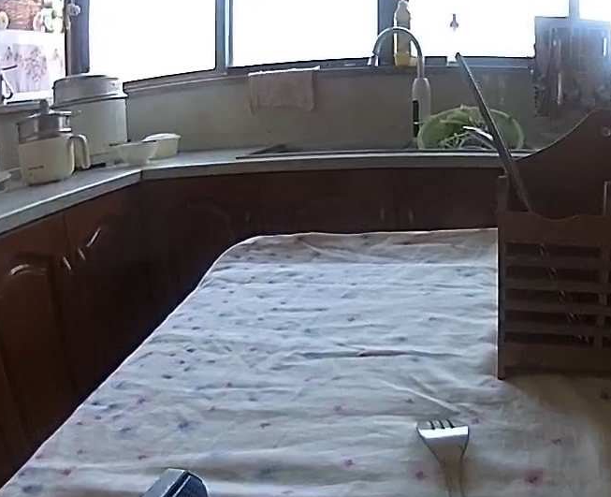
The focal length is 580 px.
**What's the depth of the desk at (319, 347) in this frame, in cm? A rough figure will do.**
45 cm

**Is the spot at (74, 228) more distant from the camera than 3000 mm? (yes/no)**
no

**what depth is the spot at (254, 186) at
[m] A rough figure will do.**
1.50 m

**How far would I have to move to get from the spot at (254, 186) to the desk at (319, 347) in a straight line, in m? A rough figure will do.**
1.08 m

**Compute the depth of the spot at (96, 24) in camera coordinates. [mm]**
2282 mm

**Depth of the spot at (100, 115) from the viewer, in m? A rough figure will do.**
1.77 m

